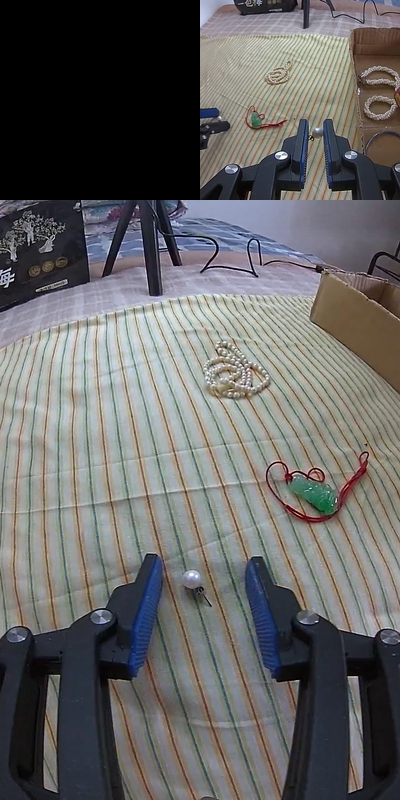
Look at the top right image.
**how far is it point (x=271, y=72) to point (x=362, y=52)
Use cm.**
Around 19 cm

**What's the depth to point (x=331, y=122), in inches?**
Around 4 in

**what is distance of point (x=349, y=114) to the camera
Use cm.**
Around 24 cm

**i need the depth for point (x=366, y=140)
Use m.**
Around 0.21 m

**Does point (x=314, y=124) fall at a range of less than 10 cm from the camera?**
No

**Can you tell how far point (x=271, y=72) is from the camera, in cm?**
Around 32 cm

